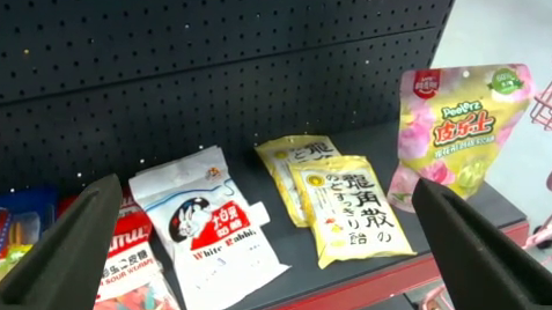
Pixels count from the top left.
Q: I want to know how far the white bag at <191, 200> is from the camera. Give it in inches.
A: Maybe 19.8 inches.
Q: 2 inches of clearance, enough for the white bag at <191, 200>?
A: No.
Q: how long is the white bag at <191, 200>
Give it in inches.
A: I'd guess 8.2 inches.
